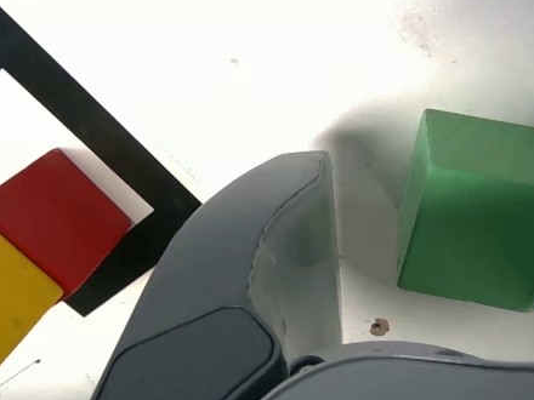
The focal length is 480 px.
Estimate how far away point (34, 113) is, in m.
0.169
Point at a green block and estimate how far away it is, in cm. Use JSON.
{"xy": [493, 212], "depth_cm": 11.6}
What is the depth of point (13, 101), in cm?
16.8
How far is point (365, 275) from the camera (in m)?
0.185
